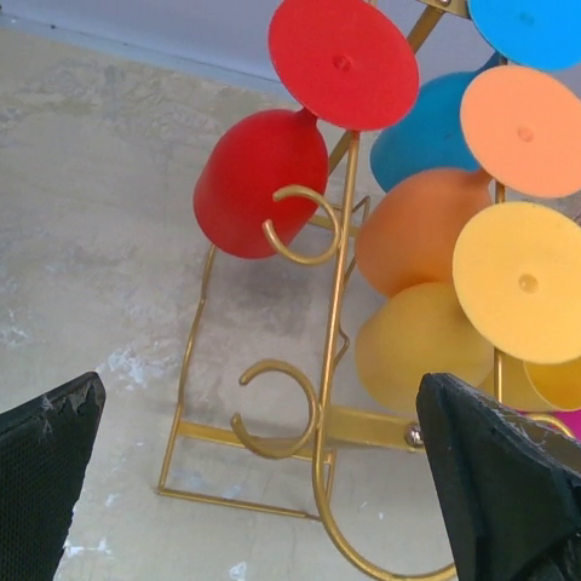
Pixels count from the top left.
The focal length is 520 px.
> gripper pushed 30 centimetres where it points... still short of the curled hook at <292, 190>?
no
